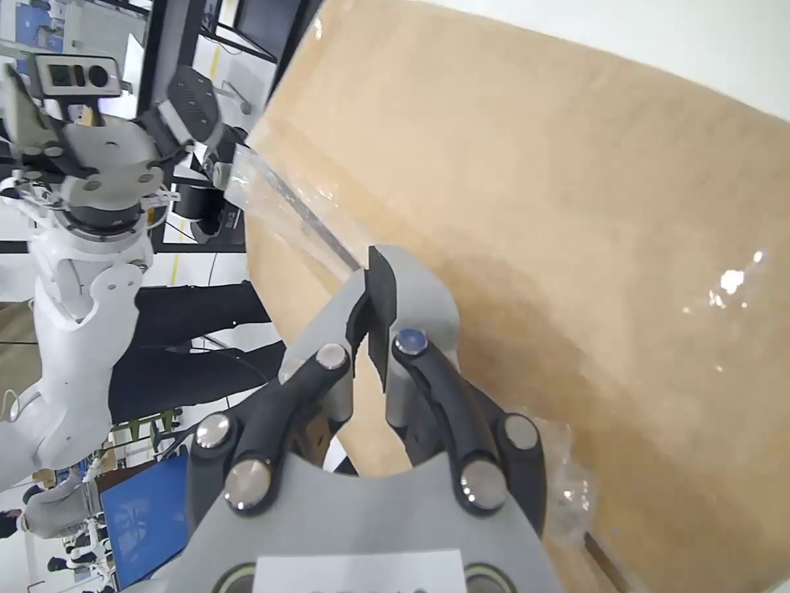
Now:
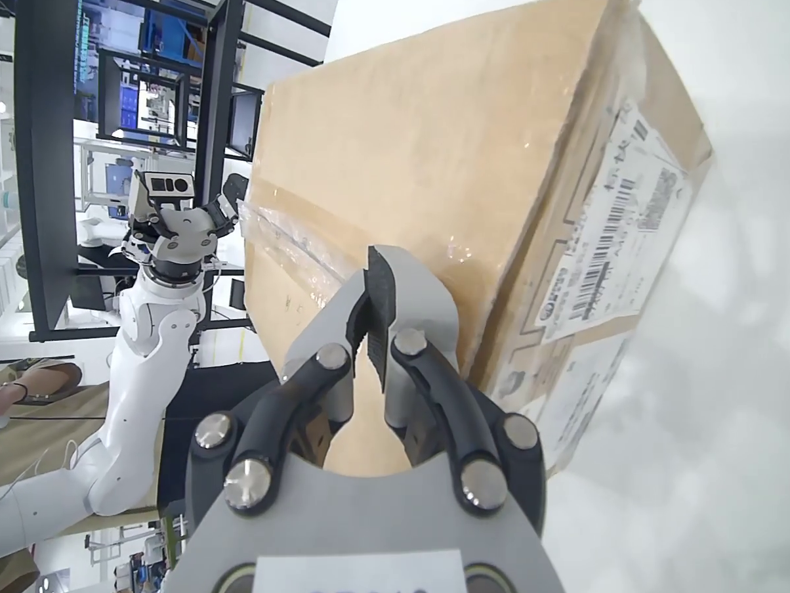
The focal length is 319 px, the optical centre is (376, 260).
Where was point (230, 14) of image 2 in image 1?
out of view
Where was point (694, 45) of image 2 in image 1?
out of view
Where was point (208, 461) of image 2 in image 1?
on the gripper
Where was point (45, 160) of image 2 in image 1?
out of view
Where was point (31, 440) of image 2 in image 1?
out of view
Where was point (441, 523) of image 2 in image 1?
on the gripper
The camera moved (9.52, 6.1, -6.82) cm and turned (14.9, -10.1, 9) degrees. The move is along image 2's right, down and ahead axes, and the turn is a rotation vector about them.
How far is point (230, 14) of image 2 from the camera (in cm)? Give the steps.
Match in image 1: out of view, so can't triangulate
Depth by eye ≈ 60.8 cm
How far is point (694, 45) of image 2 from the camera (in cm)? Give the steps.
Match in image 1: out of view, so can't triangulate
Depth by eye ≈ 16.0 cm
